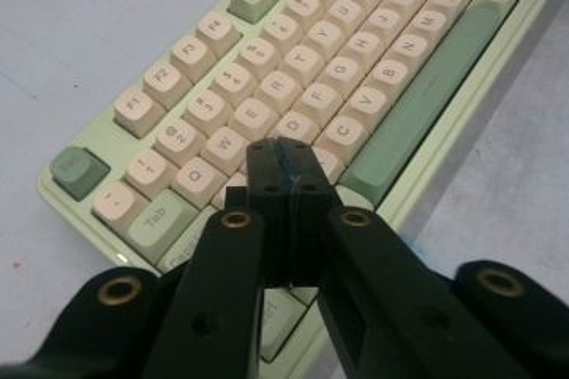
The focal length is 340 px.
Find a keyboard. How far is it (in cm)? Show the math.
Position in the image: (253, 103)
Endpoints: (48, 165), (493, 78)
Apparent span = √((493 - 48)² + (165 - 78)²) = 453 px
True span ≈ 20.1 cm
Distance from the camera = focal length × true span / apparent span = 340 × 20.1 / 453 = 15.1 cm
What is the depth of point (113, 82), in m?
0.216
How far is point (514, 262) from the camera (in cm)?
14.0
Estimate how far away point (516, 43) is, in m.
0.163
